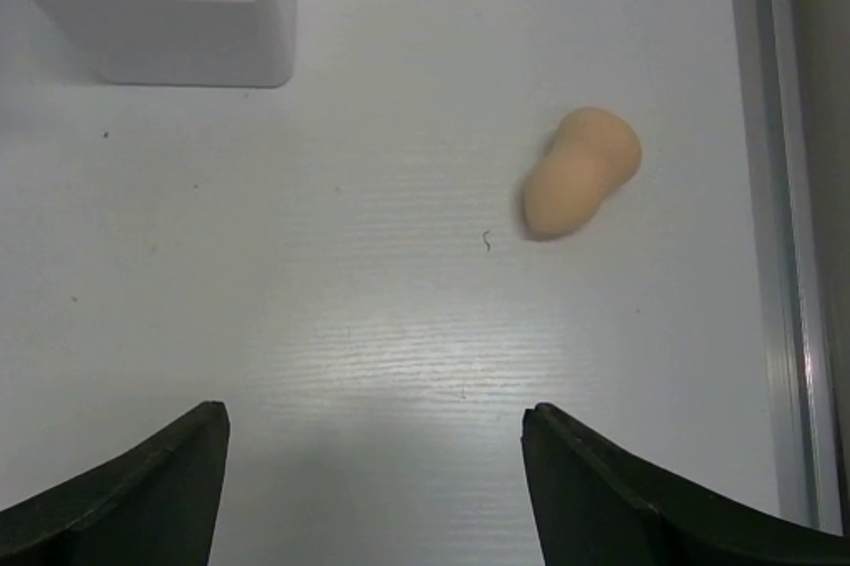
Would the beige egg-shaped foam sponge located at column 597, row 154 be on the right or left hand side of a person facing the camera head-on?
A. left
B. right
A. left
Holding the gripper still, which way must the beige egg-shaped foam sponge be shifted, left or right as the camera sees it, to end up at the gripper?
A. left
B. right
A. left
